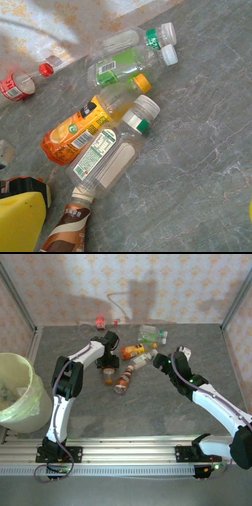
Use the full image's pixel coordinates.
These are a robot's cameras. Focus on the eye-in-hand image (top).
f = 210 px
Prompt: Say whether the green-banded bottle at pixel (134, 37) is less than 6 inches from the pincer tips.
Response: no

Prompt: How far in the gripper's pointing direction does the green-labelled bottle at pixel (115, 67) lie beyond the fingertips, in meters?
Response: Close to 0.285 meters.

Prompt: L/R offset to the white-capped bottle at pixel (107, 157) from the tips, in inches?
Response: Approximately 2.1 inches left.

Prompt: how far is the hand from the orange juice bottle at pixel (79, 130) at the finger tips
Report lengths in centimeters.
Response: I'd put it at 25.4 centimeters.

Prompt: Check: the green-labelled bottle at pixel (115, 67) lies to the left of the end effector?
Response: yes

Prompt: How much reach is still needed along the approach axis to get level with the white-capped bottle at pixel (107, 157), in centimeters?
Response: 16.0 centimeters forward.

